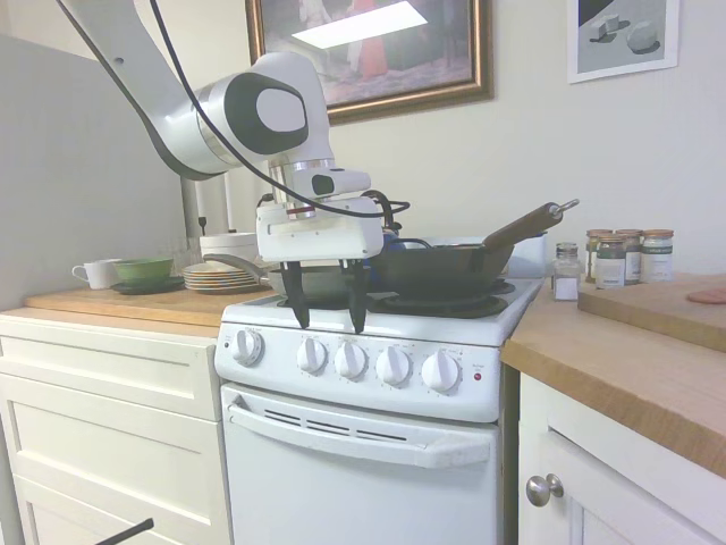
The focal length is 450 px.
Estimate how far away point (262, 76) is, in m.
0.471
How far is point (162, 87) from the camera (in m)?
0.507
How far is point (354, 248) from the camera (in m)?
0.541
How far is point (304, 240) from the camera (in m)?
0.588
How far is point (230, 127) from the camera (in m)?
0.457
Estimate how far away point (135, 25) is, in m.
0.472
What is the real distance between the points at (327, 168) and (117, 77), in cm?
24.5
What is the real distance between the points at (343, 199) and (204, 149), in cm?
16.1
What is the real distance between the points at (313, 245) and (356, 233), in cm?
7.5
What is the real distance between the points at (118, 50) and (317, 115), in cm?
21.6
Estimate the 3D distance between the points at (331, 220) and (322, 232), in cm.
2.0
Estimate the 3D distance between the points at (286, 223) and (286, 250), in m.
0.037
